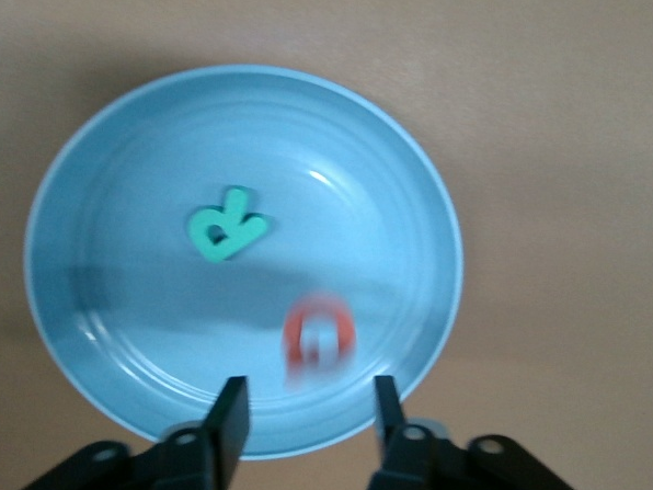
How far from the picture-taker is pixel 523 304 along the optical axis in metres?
0.243

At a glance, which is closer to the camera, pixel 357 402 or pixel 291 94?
pixel 291 94

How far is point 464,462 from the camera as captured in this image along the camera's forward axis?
0.355 feet

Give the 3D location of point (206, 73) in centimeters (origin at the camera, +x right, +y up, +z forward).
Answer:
(-4.6, 6.6, 16.4)

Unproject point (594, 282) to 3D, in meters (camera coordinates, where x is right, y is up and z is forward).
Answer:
(0.157, -0.022, 0.243)

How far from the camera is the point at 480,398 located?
10.32 inches

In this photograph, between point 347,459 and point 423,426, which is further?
point 347,459

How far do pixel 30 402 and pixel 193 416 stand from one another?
89 mm

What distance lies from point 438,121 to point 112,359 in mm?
201

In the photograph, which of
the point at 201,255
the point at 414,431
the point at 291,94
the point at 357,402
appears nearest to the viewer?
the point at 414,431

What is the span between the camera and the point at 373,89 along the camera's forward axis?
7.75 inches

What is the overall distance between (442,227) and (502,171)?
50 millimetres

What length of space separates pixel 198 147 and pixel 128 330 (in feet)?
0.329

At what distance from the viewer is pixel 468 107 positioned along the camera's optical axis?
204 millimetres

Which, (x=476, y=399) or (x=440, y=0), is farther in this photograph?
(x=476, y=399)

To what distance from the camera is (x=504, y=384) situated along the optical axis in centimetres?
26.0

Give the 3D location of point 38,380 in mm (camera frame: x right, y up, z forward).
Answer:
(-153, -72, 229)

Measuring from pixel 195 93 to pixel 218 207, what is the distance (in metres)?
0.052

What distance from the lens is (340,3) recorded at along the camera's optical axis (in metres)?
0.184

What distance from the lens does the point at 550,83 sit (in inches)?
8.01

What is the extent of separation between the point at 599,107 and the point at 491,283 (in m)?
0.106

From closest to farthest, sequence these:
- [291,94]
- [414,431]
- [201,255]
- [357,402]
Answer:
[414,431]
[291,94]
[201,255]
[357,402]

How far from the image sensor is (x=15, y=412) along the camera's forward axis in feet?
0.768
